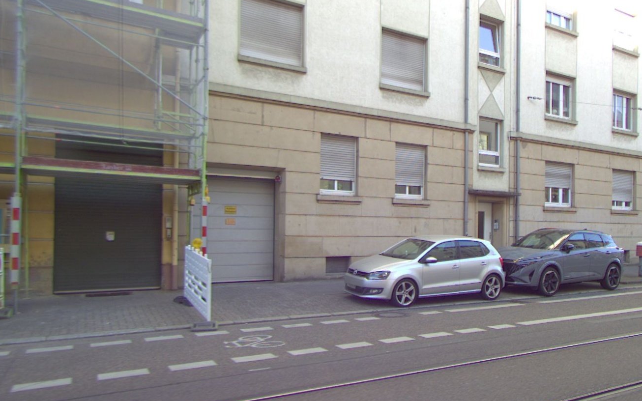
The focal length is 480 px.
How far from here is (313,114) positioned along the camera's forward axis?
13.4 metres

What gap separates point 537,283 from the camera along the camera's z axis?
11583 mm

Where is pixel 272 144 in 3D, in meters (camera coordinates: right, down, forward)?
(-1.21, -1.37, 12.76)

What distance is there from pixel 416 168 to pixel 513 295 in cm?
518

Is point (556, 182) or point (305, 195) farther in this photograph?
point (556, 182)

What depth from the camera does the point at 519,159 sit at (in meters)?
16.7

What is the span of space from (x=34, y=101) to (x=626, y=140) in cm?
2080

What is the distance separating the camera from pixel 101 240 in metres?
11.2

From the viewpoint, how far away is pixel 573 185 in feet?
58.9

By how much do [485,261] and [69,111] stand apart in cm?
958

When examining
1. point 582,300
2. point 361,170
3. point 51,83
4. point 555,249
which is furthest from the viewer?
point 361,170

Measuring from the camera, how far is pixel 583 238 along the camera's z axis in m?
12.5

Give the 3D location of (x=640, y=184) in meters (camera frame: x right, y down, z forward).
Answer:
(13.93, -0.69, 19.91)

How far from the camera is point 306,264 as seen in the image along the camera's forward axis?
13.1 meters

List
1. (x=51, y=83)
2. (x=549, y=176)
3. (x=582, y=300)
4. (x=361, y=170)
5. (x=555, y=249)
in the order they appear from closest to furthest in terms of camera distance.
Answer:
(x=582, y=300) < (x=51, y=83) < (x=555, y=249) < (x=361, y=170) < (x=549, y=176)

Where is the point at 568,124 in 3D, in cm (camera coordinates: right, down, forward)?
(954, -285, 1794)

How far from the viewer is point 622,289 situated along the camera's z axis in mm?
12088

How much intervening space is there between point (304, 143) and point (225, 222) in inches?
113

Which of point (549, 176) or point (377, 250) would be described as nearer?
point (377, 250)

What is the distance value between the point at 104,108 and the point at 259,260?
5.44 m

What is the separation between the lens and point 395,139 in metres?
14.6

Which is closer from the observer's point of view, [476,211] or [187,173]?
[187,173]

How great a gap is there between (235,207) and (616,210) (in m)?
15.7
